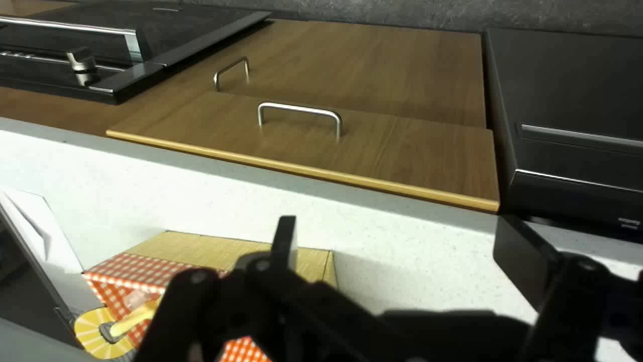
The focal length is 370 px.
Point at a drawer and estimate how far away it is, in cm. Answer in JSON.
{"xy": [420, 159], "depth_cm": 40.4}
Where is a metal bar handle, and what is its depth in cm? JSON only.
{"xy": [139, 51], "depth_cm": 66.2}
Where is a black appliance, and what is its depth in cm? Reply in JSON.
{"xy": [565, 77], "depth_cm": 57.2}
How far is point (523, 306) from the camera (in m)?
0.338
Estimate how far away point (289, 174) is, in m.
0.381
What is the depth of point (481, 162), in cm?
39.8
